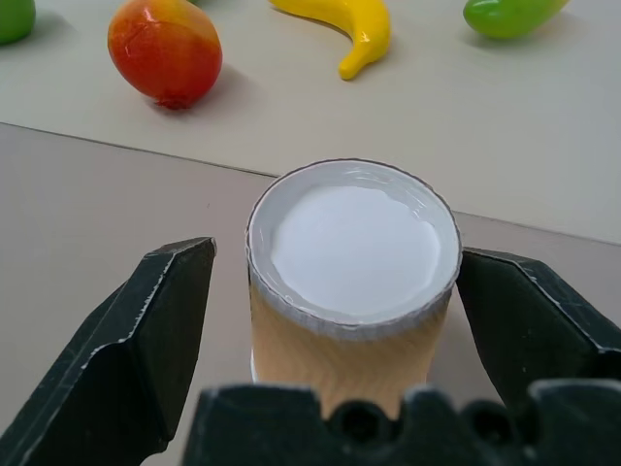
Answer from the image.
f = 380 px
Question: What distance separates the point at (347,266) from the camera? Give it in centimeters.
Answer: It's roughly 8.7 centimeters from the lens.

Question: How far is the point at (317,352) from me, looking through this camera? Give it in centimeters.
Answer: The camera is 8.5 centimeters from the point at (317,352).

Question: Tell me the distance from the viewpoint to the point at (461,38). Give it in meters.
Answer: The depth is 0.352 meters.

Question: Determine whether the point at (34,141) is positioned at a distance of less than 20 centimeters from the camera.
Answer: No

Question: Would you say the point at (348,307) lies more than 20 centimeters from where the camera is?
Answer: No

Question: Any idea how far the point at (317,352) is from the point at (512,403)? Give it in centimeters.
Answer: Somewhere around 4.1 centimeters.

